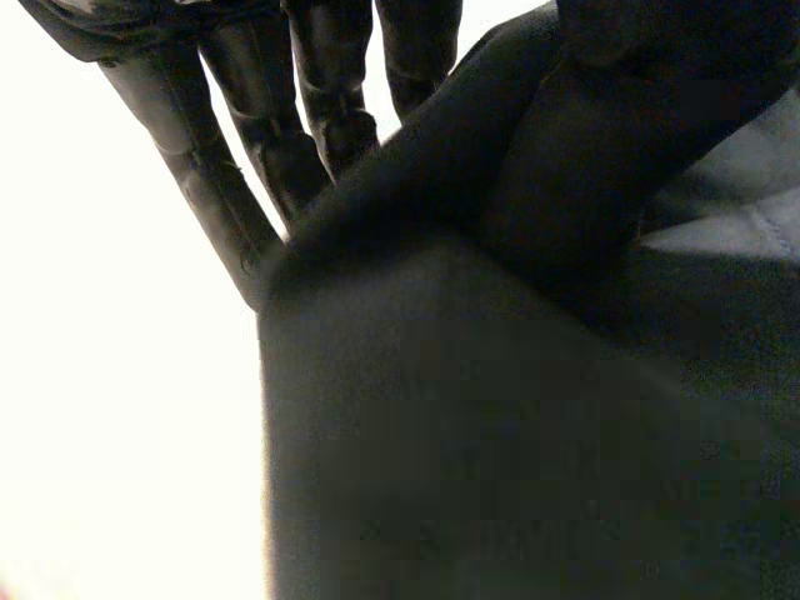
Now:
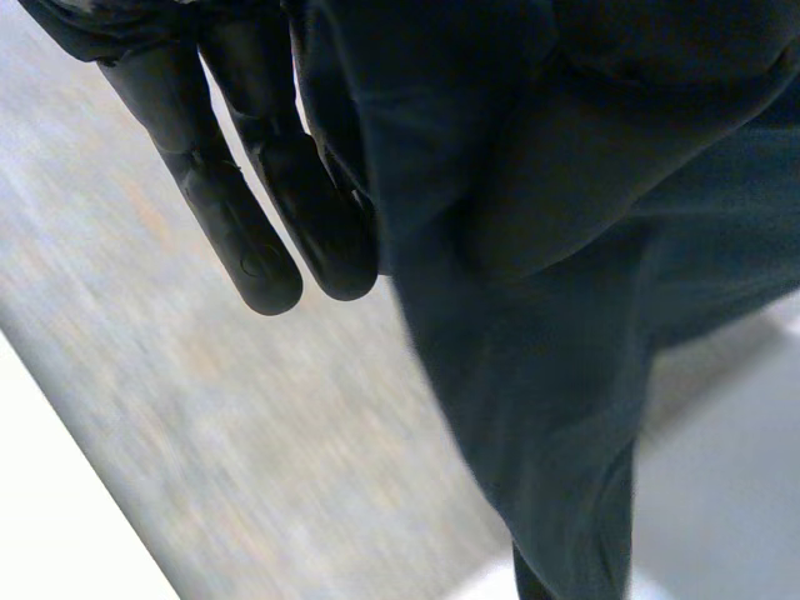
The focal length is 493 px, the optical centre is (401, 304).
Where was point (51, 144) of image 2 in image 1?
out of view
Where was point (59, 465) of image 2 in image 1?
out of view
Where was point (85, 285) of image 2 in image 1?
out of view
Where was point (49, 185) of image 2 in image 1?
out of view
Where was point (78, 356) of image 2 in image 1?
out of view
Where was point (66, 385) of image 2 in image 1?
out of view
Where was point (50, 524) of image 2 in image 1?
out of view
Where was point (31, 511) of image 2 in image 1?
out of view
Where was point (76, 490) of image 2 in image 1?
out of view
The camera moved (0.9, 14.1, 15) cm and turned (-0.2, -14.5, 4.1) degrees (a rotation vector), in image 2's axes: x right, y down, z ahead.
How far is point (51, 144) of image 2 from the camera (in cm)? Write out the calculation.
Match in image 1: out of view, so can't triangulate
Depth ≈ 64.8 cm
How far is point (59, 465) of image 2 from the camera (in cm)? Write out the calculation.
Match in image 1: out of view, so can't triangulate
Depth ≈ 57.3 cm
